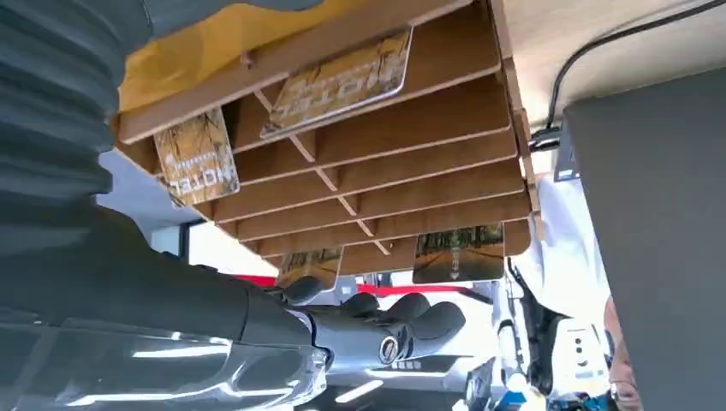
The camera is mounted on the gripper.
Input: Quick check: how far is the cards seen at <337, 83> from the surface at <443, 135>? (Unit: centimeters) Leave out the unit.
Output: 6.4
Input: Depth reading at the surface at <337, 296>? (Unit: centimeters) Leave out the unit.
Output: 147.5
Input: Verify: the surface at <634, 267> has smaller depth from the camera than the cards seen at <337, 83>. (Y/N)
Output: N.
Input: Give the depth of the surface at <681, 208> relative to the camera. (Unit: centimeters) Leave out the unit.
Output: 25.7
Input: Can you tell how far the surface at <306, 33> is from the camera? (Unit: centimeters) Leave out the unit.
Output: 15.0
